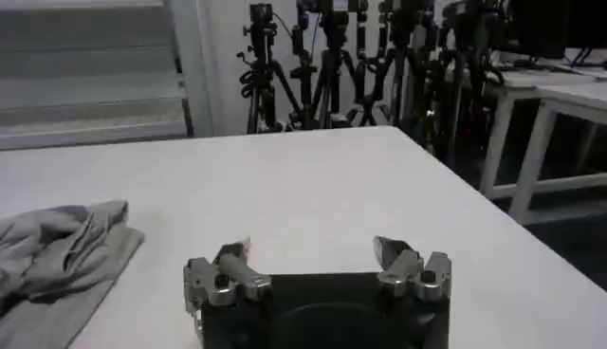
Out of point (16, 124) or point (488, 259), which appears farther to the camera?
point (16, 124)

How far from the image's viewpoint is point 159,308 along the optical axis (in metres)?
0.255

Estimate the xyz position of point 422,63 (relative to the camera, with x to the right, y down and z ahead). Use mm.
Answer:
(428, -435, 1160)

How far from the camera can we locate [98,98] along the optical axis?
1.260 meters

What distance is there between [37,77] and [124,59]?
33.0cm

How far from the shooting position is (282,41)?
1480 mm

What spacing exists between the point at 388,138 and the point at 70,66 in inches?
50.18

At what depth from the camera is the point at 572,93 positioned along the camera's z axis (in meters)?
0.923

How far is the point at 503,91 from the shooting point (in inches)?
47.08

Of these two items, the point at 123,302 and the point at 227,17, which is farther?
the point at 227,17

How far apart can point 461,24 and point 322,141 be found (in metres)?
0.980

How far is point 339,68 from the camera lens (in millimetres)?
1179

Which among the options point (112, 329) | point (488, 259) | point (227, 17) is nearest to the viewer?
point (112, 329)

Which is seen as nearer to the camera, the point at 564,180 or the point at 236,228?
the point at 236,228

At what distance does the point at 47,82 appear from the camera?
1.206 meters

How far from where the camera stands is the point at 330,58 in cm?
114.0

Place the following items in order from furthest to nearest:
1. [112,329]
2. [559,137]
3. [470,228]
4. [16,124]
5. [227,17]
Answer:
[559,137], [227,17], [16,124], [470,228], [112,329]

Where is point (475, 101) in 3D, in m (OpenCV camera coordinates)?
(0.632, -0.298, 1.171)

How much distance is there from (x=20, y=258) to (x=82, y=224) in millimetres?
62

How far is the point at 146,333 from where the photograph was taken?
0.767 feet

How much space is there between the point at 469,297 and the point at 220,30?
4.838 ft

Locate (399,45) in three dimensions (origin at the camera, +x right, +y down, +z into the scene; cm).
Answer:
(35.2, -51.1, 118.9)

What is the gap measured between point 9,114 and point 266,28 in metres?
1.031
